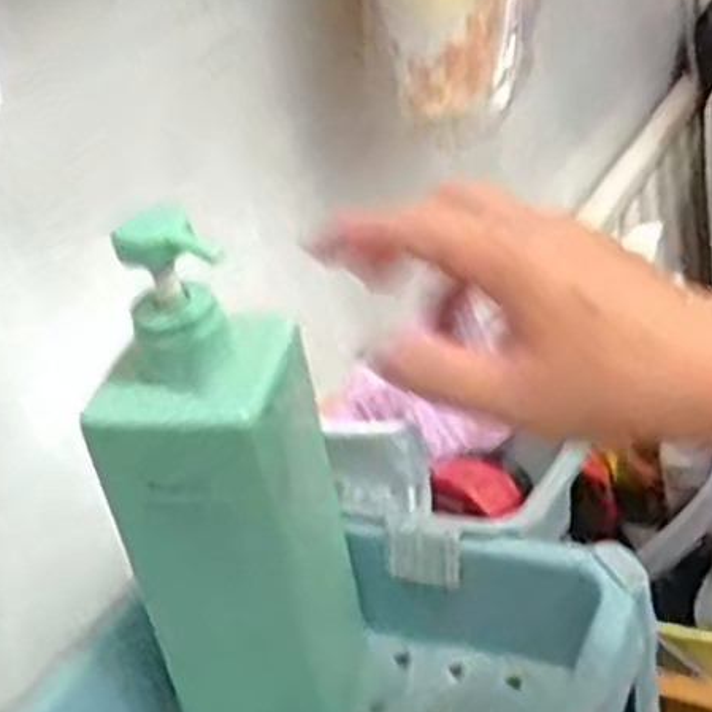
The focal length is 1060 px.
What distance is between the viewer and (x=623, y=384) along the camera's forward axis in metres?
0.290

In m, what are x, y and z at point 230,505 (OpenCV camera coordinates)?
(-0.048, 0.057, 0.424)

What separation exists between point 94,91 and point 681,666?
454mm

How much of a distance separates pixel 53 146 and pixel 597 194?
0.837m

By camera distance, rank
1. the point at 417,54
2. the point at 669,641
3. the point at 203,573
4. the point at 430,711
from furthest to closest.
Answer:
the point at 417,54
the point at 669,641
the point at 430,711
the point at 203,573

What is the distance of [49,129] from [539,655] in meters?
0.380

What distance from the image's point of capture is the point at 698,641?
1.895ft

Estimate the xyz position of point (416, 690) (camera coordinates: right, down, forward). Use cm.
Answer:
(2.9, 15.7, 51.9)

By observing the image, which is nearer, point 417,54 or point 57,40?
point 57,40

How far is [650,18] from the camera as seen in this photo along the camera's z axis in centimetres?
131.5

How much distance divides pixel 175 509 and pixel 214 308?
0.082 metres

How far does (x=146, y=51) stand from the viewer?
0.613 metres

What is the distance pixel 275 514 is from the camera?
43.1 centimetres

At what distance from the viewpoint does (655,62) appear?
1.369 meters

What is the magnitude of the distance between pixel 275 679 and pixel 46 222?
0.278 m

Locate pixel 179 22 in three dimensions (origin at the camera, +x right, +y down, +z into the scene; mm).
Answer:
(-104, -197, 618)

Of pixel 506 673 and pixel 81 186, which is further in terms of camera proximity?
pixel 81 186

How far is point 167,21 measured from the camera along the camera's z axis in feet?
2.014

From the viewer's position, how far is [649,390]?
28.7cm

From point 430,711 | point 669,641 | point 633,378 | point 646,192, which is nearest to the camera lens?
point 633,378

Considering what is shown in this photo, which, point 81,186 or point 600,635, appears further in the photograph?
point 81,186

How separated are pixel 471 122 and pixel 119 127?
0.224m

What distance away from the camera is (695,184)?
4.635 feet
